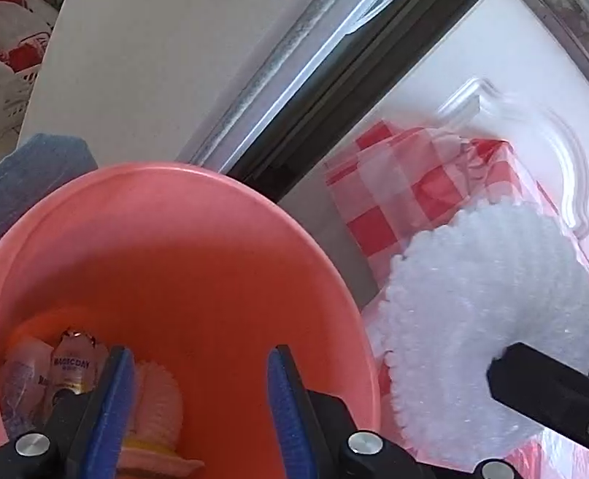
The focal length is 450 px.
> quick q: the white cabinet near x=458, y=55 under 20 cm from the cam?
nope
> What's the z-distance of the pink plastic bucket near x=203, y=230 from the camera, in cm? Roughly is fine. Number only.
26
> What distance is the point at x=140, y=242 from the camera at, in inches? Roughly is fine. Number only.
10
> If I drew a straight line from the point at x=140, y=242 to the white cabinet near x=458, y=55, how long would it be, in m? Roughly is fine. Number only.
0.45
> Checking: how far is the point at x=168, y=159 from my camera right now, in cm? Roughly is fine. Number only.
34
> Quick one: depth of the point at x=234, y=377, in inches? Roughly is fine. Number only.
13
